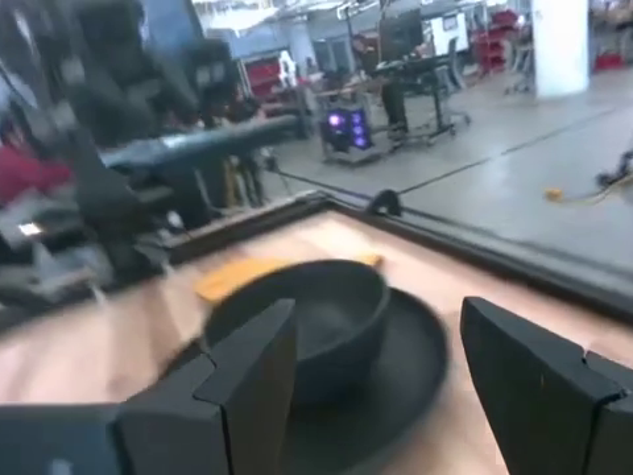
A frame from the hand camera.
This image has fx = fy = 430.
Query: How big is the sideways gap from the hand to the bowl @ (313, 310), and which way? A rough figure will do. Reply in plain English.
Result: Probably 36 mm to the left.
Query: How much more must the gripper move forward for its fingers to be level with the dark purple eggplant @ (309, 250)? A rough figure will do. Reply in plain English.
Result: I don't see any dark purple eggplant in this image.
